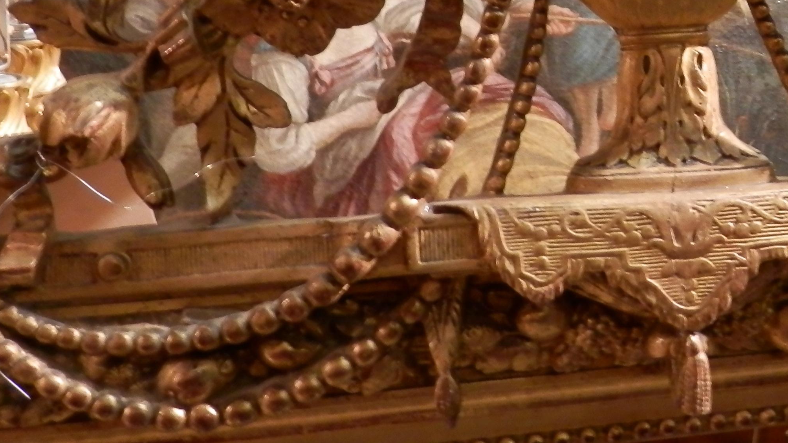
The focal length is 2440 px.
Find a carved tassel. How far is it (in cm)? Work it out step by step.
Position in the image: (446, 348)
Edges: (446, 422), (449, 284)
Span in the image = sqrt((449 - 446)^2 + (422 - 284)^2) = 138 px
Real span ≈ 9.7 cm
Depth = focal length * real span / span in the image = 2440 * 9.7 / 138 = 171.5 cm
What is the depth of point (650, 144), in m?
1.787
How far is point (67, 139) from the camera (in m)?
1.645
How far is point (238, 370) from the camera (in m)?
1.683
